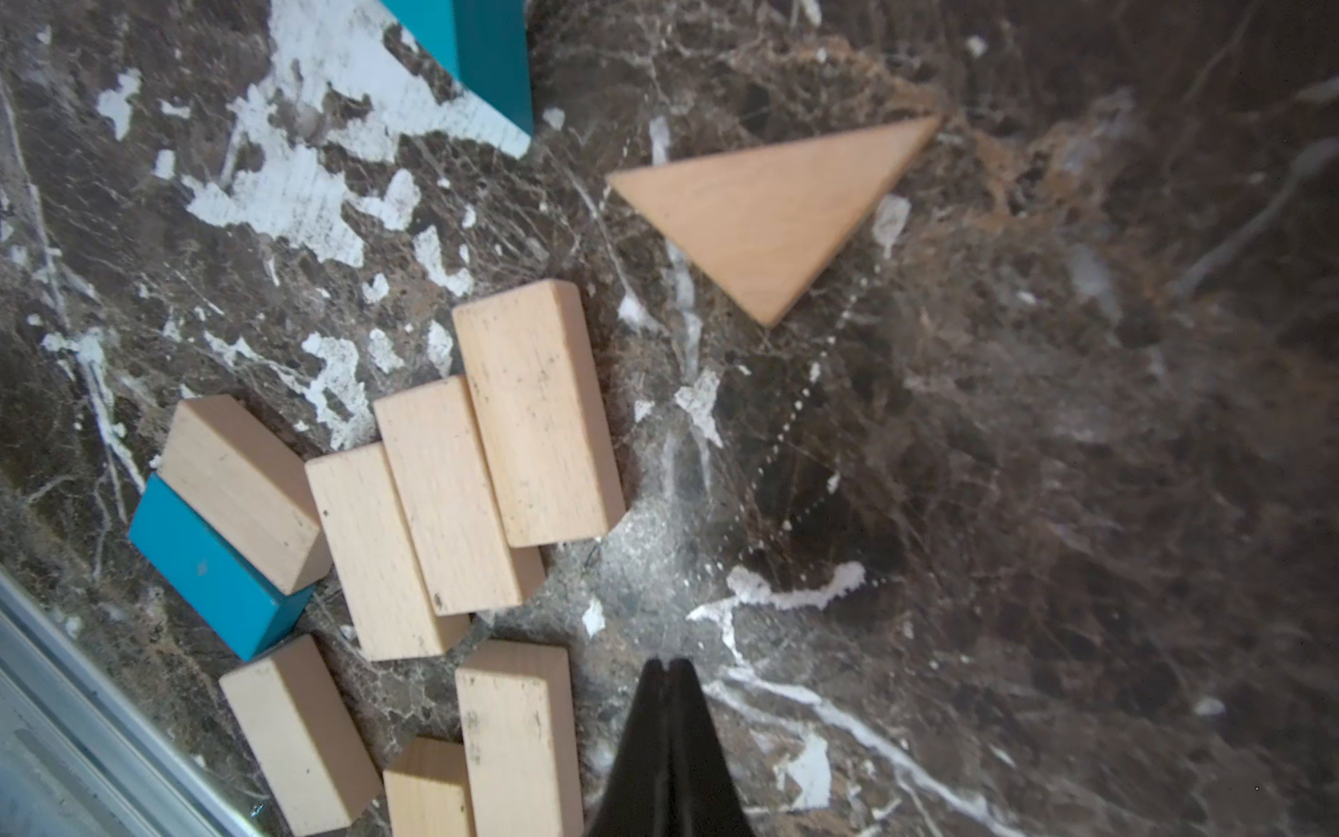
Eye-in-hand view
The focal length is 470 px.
Jaw opening for the tan rectangle at (523, 335)? I need it in centimeters. A rough figure will do. -> 3
Between the blue rectangle at (230, 594) and the blue triangle at (471, 33), what's closest to the camera? -> blue triangle
Is the tan rectangle at (523, 335) or is the tan triangle at (764, 210) the farther one from the camera? -> tan rectangle
